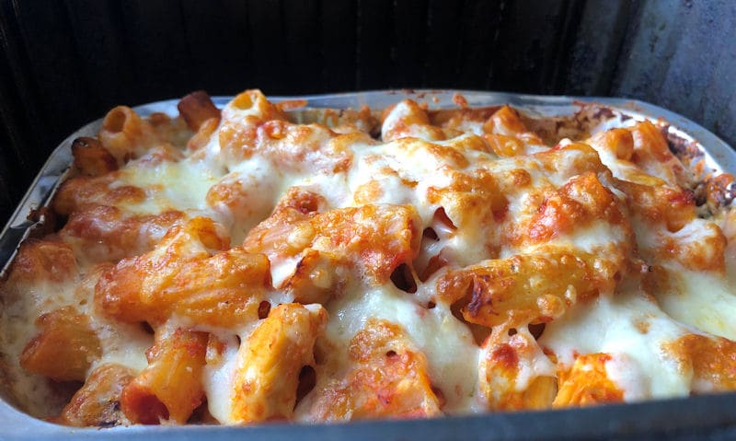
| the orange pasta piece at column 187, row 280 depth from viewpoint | 9.1 inches. |
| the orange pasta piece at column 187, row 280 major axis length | 1.8 inches. |
